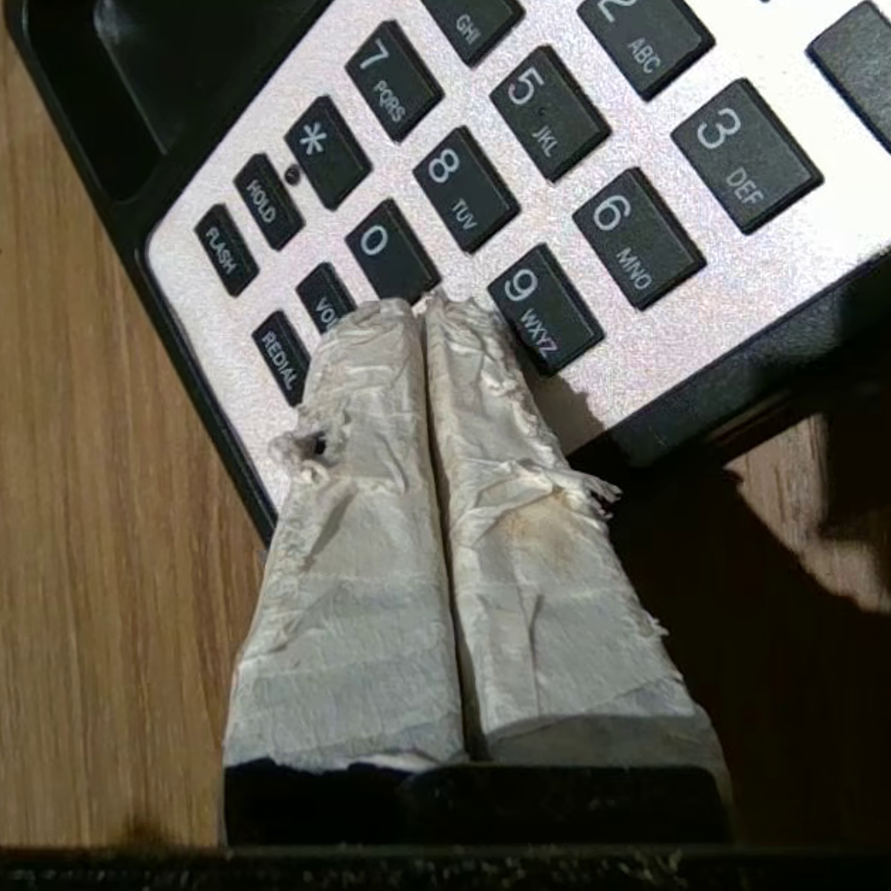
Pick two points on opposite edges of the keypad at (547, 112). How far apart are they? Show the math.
Actual span ≈ 1.0 cm
Edge pixels: (516, 136), (580, 89)
Span in pixels = √((580 - 516)² + (136 - 89)²) = 79 px
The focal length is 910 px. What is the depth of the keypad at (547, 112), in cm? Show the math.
Distance = focal length · actual span / span in pixels = 910 · 1.0 / 79 = 11.5 cm
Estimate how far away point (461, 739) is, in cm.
7.1
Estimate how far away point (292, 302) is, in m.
0.15
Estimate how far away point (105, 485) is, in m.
0.23
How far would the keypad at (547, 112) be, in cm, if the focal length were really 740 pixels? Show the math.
Distance = focal length · actual span / span in pixels = 740 · 1.0 / 79 = 9.4 cm
